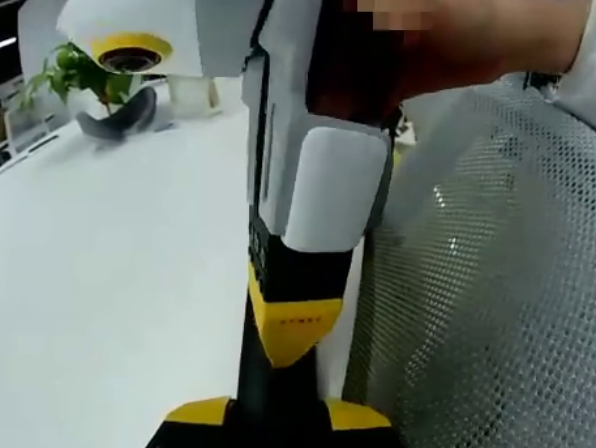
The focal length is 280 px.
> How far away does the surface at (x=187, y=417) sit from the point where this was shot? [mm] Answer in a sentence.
The estimated depth of the surface at (x=187, y=417) from the camera is 73 mm.
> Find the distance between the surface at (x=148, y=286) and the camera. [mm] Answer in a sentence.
The surface at (x=148, y=286) sits 170 mm from the camera.
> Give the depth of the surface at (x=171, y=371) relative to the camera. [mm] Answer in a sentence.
In camera coordinates, the surface at (x=171, y=371) has a depth of 123 mm.
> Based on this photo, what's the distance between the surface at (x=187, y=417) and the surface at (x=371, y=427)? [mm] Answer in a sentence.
In the real scene, the surface at (x=187, y=417) and the surface at (x=371, y=427) are separated by 64 mm, point to point.
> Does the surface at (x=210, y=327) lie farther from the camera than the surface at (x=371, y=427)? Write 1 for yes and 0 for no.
1
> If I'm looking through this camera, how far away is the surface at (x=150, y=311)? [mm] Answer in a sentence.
The estimated depth of the surface at (x=150, y=311) from the camera is 154 mm.
